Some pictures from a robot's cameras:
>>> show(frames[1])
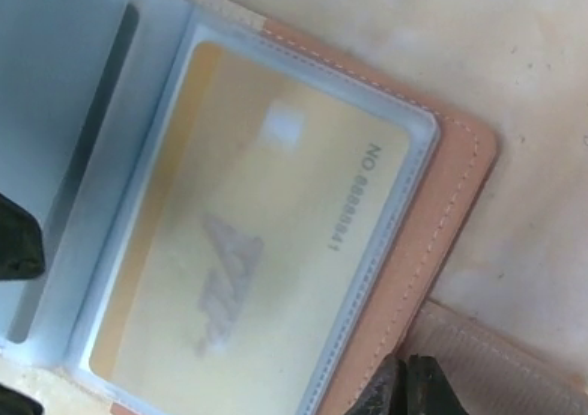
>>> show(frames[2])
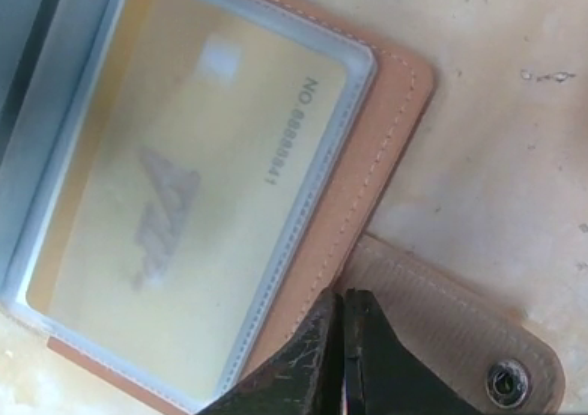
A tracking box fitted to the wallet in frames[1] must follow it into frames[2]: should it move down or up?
up
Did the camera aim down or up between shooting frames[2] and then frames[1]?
up
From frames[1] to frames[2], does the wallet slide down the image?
no
